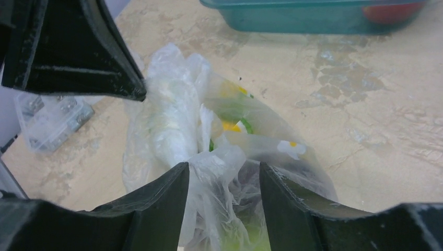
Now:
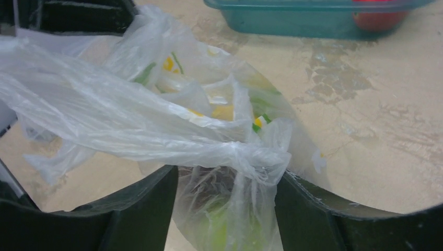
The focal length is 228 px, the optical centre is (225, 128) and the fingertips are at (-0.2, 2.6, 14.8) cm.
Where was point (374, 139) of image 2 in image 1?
[387, 146]
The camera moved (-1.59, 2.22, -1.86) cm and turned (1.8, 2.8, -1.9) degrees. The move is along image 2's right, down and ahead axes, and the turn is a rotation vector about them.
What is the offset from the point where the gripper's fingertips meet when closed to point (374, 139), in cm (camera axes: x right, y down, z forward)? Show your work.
Match in image 1: (387, 146)
Lens distortion: small
With the camera's turn undone = (387, 146) rotated by (-1.8, -2.8, 1.9) degrees = (371, 158)
Shift in y = 158 - 139 = 19 px
Pixels from centre = 158 - 128 = 30 px
Depth = (focal length × move down - pixels from centre × move ahead) / shift = (228 × 2.22 - 30 × (-1.86)) / 19 = (506.16 - (-55.8)) / 19 = 561.96 / 19 = 29.6 cm
Right of the camera ≈ 19.6 cm
Down from the camera ≈ 1.4 cm
From the fingertips = (right, down, depth) - fingertips = (19.6, 1.4, 29.6) - (-0.2, 2.6, 14.8) = (19.8, -1.2, 14.8) cm
Between the fingers? no
